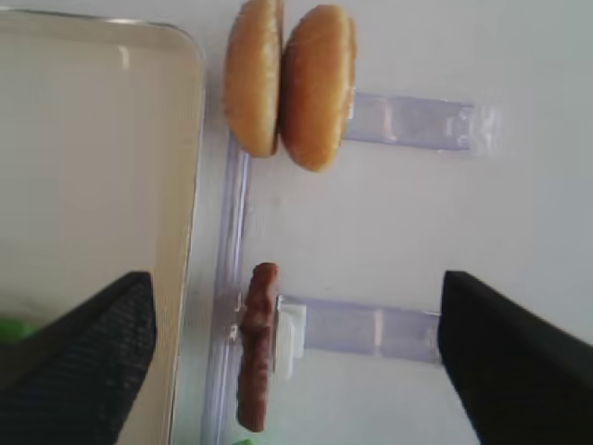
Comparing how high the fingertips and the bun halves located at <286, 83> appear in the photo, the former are lower.
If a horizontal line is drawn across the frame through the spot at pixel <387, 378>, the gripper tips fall above it.
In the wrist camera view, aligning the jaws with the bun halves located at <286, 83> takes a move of 0.005m left and 0.042m up.
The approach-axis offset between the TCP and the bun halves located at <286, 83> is 0.136m.
